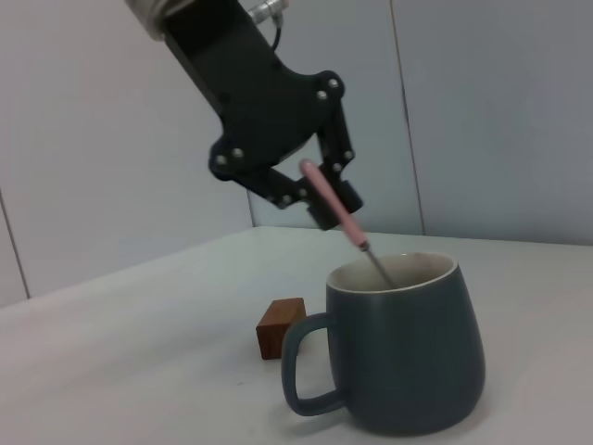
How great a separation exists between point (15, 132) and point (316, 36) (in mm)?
462

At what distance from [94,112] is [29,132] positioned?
0.10 m

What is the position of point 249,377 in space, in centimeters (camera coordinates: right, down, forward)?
(-4.3, 12.4, 45.1)

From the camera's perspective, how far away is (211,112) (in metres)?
1.02

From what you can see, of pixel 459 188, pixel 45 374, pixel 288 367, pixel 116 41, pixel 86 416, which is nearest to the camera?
pixel 288 367

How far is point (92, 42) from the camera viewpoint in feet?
2.89

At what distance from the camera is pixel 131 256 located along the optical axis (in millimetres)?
948

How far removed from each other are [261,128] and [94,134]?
2.094 ft

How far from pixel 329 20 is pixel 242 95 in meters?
0.53

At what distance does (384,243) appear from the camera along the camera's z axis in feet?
2.60

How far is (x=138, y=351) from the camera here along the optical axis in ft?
1.81

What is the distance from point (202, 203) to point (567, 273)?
2.149ft

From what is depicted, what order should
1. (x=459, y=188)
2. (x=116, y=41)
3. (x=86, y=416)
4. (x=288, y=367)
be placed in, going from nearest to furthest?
1. (x=288, y=367)
2. (x=86, y=416)
3. (x=459, y=188)
4. (x=116, y=41)

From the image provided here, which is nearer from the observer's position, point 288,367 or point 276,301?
point 288,367

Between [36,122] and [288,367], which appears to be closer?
[288,367]

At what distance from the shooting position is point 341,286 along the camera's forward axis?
36.6 cm

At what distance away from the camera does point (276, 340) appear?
18.72 inches

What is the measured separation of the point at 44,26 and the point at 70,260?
13.86 inches

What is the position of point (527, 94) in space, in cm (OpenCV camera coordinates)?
(25.0, -14.4, 63.0)

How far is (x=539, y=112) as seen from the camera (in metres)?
0.63

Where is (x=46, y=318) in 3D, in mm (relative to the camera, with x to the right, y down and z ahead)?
(-332, 123, 735)

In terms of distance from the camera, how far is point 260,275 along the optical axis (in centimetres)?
74.7

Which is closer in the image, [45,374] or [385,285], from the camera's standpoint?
[385,285]
